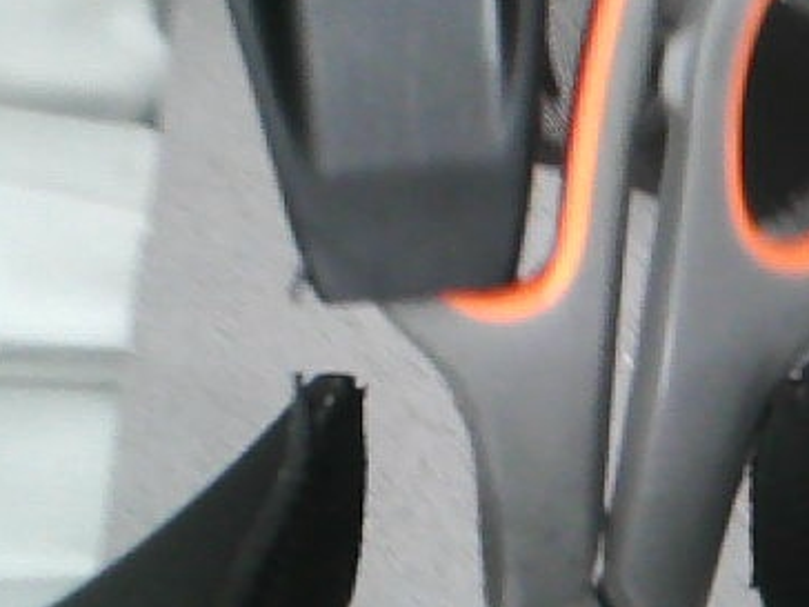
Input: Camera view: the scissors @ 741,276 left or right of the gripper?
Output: right
